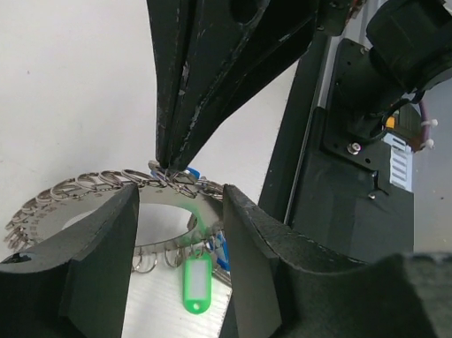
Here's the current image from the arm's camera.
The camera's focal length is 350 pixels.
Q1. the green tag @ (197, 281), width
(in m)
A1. Around 0.024 m, I'd say.

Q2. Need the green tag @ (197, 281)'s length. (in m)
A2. Roughly 0.044 m.

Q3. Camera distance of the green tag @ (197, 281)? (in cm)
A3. Its depth is about 28.2 cm.

